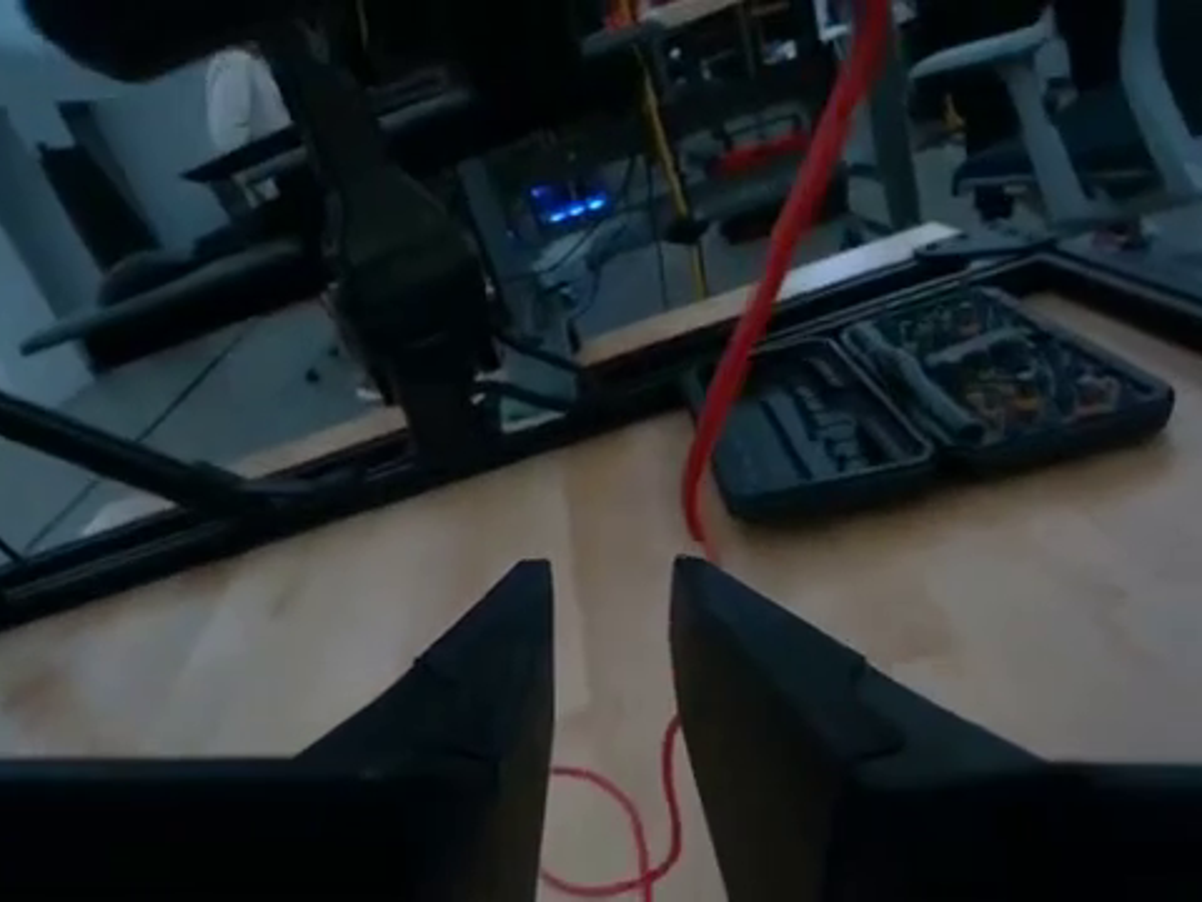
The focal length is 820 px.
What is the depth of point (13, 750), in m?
0.412
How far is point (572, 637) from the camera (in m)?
0.340
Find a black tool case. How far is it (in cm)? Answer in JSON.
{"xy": [822, 452], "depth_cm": 37.9}
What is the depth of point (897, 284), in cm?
52.2
